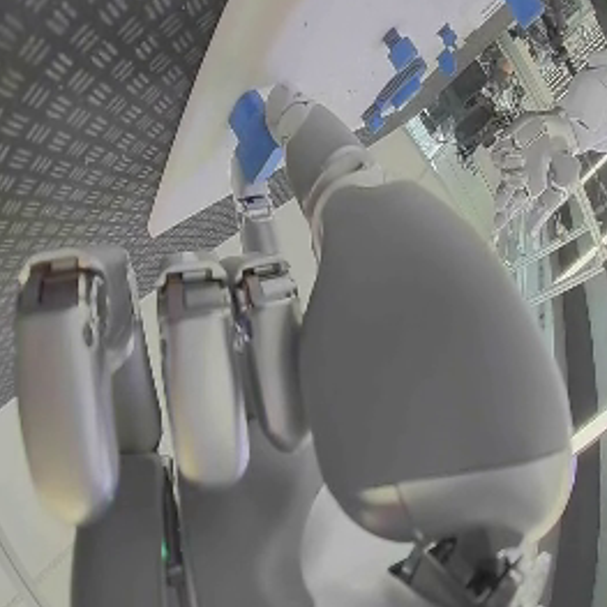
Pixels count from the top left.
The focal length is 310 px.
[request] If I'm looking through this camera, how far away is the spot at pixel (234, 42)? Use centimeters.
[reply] Roughly 8.3cm.
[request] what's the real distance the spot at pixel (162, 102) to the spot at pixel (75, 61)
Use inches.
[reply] Roughly 1.6in.
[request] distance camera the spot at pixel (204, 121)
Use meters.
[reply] Roughly 0.114m.
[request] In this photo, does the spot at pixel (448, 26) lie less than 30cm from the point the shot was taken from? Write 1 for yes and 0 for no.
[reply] 1
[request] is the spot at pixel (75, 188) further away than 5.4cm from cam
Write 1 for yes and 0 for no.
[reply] 1
